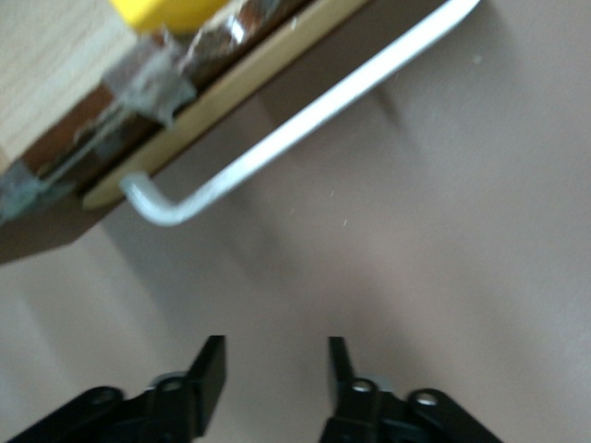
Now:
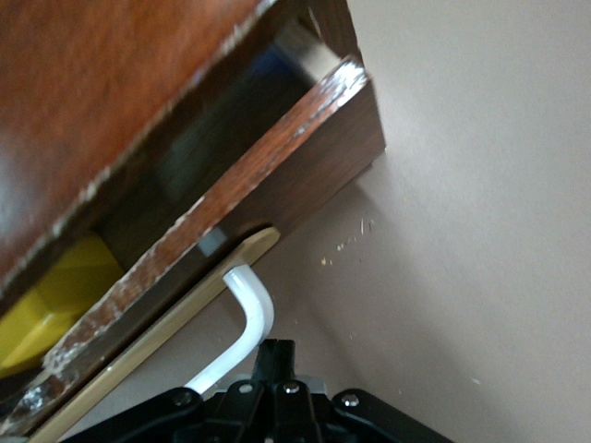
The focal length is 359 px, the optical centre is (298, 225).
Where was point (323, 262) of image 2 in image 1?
out of view
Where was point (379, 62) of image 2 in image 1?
out of view
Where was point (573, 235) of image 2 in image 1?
out of view
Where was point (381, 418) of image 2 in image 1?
on the gripper
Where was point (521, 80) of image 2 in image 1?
out of view
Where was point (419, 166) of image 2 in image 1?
out of view
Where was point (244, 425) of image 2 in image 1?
on the gripper
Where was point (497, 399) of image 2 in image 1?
[493, 73]
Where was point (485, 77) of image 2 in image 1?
out of view
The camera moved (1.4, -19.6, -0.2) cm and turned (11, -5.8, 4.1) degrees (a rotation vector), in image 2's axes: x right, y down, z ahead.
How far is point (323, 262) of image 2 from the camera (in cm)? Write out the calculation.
Match in image 1: out of view, so can't triangulate
Estimated depth: about 29.6 cm
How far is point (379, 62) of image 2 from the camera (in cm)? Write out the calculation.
Match in image 1: out of view, so can't triangulate
Estimated depth: about 28.8 cm
